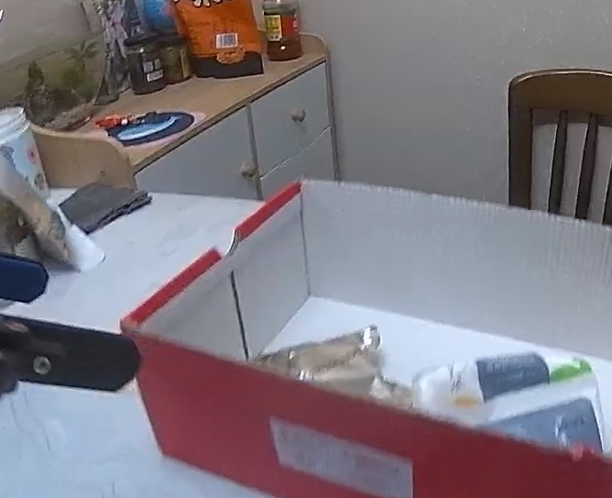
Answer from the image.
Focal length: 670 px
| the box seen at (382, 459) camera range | 318 millimeters. |
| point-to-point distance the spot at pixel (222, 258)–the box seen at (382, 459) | 189 millimeters. |
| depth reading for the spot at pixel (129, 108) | 1112 millimeters. |
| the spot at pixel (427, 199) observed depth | 484 millimeters. |
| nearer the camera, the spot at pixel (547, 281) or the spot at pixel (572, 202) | The spot at pixel (547, 281). |
